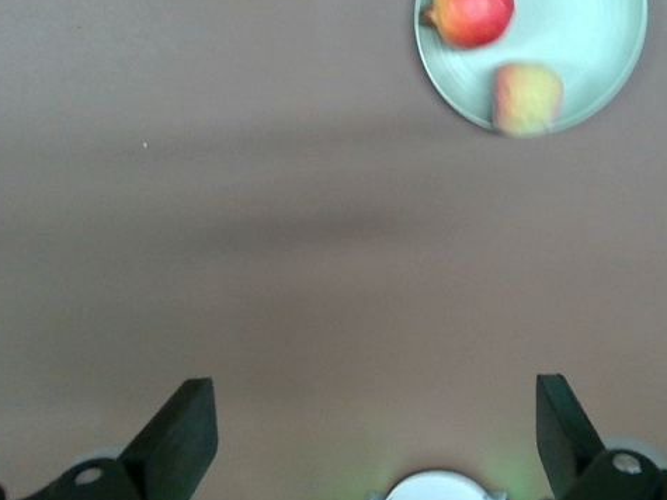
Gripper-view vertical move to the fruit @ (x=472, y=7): Up
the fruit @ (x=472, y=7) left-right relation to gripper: Right
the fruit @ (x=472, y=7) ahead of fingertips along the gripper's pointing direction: 0.338 metres
